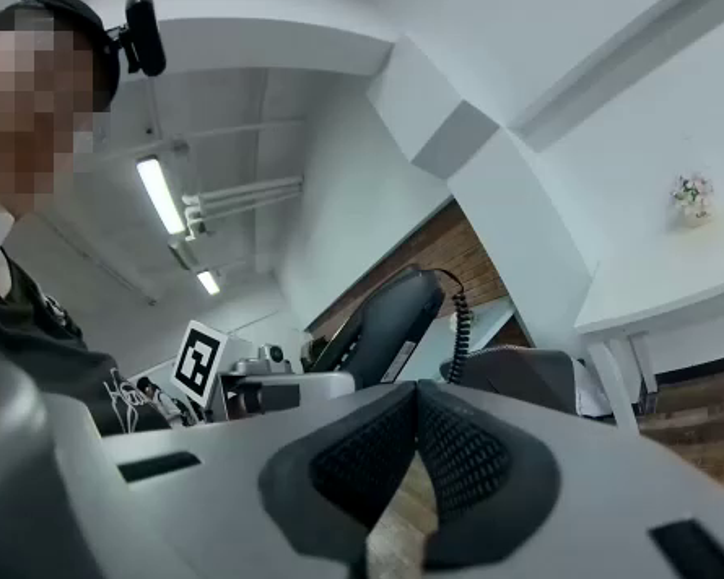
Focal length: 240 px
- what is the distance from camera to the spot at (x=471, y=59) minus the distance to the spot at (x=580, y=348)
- approx. -0.114 m
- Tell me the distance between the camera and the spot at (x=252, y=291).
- approx. 4.631 m
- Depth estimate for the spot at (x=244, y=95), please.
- approx. 1.586 m
